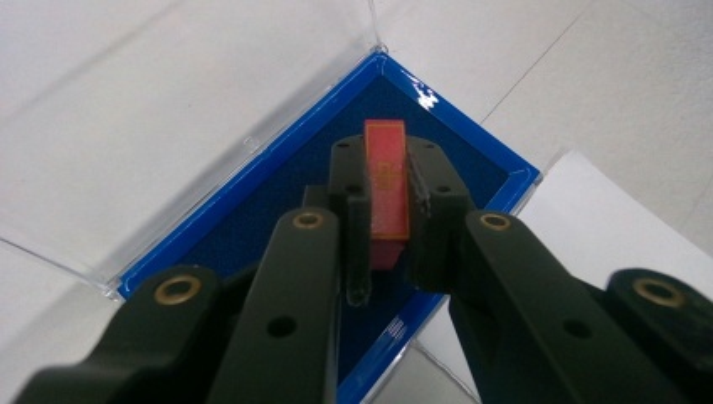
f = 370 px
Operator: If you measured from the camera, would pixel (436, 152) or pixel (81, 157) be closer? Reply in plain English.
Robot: I'd say pixel (436, 152).
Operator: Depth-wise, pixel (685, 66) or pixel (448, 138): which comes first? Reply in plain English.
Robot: The nearer one is pixel (448, 138).
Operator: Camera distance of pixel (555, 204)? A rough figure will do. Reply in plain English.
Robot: That's 15 centimeters.
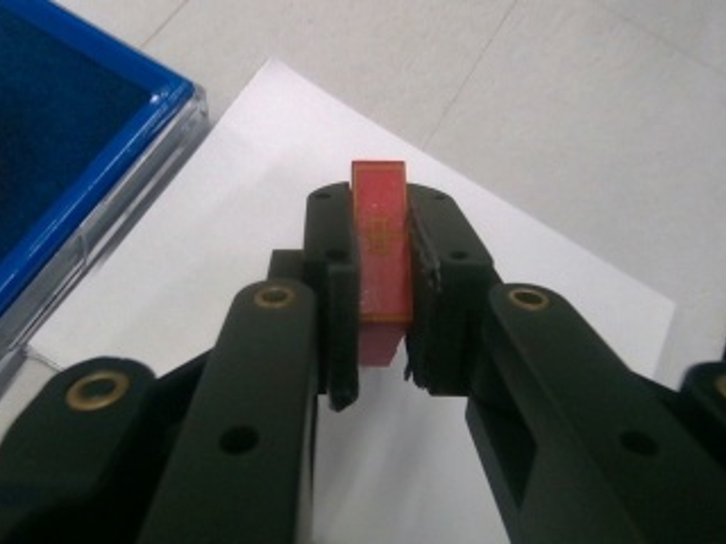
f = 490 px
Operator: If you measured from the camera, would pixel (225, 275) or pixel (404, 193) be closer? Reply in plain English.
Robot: I'd say pixel (404, 193).
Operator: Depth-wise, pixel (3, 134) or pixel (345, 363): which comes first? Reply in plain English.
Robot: The nearer one is pixel (345, 363).
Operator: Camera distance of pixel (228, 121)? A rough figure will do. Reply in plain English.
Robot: That's 14 centimeters.
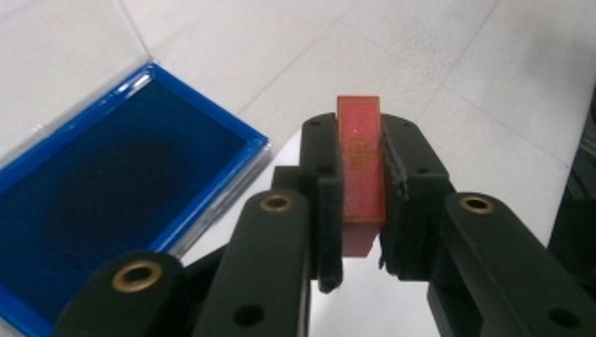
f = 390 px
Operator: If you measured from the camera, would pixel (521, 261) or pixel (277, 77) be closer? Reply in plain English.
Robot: I'd say pixel (521, 261).
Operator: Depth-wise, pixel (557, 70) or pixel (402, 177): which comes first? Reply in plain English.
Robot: The nearer one is pixel (402, 177).
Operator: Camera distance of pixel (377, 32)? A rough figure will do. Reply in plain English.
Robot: That's 30 centimeters.
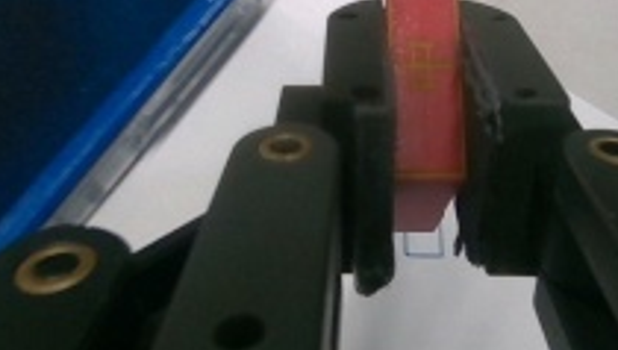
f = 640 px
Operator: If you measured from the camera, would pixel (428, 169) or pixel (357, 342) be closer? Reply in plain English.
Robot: I'd say pixel (428, 169).
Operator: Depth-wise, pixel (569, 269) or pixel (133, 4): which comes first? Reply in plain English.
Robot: The nearer one is pixel (569, 269).
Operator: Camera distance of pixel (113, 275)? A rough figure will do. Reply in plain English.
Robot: That's 7 centimeters.
